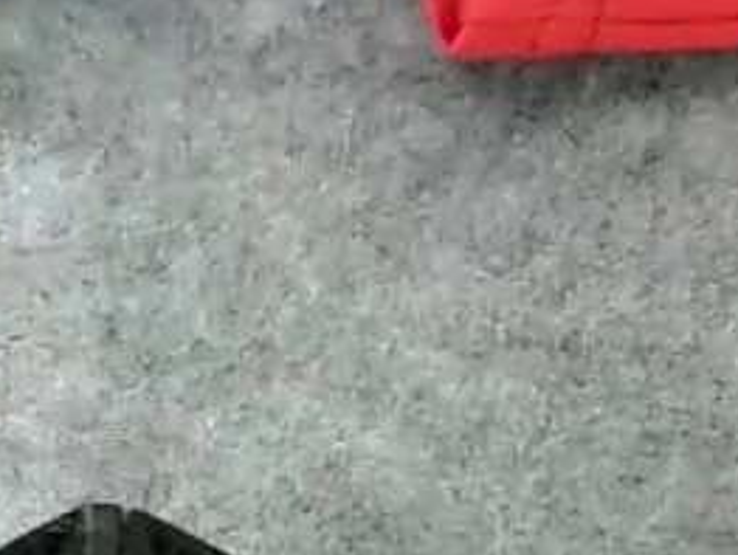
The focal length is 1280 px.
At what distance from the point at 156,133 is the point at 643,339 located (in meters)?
0.079

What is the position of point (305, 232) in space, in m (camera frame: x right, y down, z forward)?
(-0.009, -0.007, 0.189)

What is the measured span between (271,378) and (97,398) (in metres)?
0.027

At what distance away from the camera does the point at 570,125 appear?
189 millimetres

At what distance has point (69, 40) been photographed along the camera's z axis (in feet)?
0.580

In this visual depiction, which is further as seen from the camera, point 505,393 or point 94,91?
point 505,393

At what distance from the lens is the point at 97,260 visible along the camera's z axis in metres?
0.187

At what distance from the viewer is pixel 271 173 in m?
0.186

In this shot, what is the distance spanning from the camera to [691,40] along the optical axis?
0.553 feet

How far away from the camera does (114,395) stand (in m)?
0.194

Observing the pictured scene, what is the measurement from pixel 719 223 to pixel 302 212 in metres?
0.060

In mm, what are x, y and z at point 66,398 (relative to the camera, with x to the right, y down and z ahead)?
(-47, 19, 194)

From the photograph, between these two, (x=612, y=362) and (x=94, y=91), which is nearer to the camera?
(x=94, y=91)

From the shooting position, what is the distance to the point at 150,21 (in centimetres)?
17.7

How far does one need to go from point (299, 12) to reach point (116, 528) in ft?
0.277

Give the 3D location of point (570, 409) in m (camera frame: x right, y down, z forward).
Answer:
(0.030, 0.020, 0.202)

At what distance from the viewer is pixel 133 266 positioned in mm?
188

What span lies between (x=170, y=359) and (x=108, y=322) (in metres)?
0.011

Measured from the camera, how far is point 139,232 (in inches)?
7.34

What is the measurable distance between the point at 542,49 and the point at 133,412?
0.082 meters
